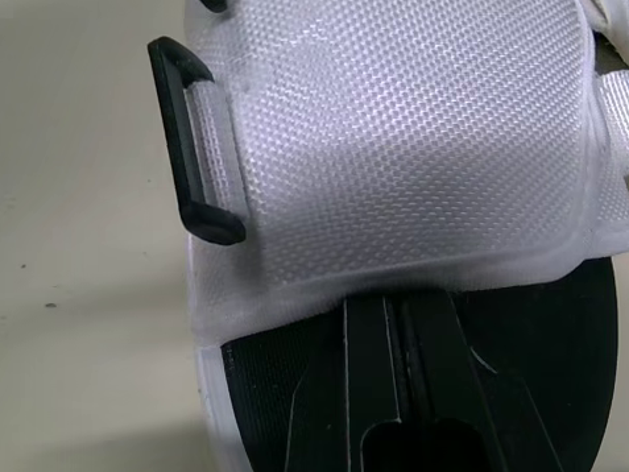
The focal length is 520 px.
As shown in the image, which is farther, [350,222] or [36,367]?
[36,367]

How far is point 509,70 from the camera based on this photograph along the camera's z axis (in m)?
0.091

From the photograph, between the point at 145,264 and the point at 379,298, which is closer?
the point at 379,298

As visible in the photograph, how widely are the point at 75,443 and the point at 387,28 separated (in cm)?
9.6

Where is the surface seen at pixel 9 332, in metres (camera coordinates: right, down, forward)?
(-0.063, 0.020, 0.110)

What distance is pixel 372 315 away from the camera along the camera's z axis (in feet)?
0.256

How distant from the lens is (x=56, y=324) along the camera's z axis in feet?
0.367

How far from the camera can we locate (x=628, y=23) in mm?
126

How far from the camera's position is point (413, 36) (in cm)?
8.8

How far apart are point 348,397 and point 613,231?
68 millimetres

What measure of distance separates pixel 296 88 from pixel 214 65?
1.5cm

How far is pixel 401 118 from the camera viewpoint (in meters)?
0.084

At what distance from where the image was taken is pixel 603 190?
0.098 metres

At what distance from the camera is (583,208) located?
0.292 feet

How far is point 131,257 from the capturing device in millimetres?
121

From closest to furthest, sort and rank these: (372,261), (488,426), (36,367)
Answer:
(488,426) < (372,261) < (36,367)

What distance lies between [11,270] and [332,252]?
0.258 feet

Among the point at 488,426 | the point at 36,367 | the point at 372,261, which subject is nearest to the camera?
the point at 488,426

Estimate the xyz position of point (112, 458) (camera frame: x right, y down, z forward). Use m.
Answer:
(-0.039, 0.043, 0.101)

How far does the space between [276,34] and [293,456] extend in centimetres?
6.6

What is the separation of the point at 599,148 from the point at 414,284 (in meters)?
0.047

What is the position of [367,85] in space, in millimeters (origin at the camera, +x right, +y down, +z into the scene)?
(9, -25, 85)
